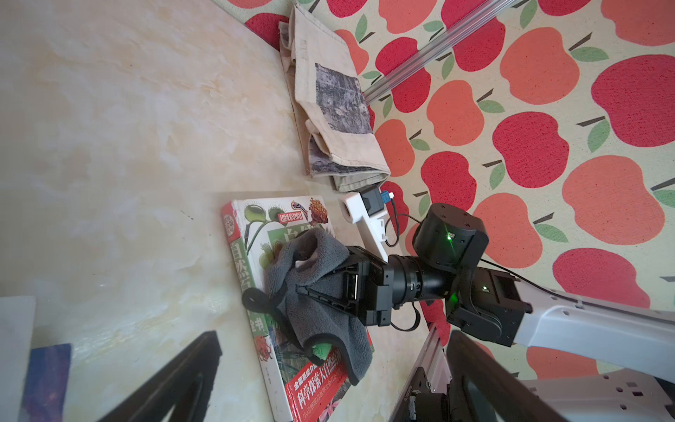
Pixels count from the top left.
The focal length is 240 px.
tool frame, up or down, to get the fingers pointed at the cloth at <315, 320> down
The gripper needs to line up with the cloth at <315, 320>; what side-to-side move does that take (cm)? 1.8 centimeters left
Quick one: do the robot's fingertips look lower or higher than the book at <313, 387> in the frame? higher
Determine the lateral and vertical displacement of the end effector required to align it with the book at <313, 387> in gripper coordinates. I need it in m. 0.022 meters left, 0.198 meters down
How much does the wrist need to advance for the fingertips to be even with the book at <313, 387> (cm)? approx. 8.7 centimeters
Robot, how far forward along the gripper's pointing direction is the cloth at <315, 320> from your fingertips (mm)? approx. 103 millimeters
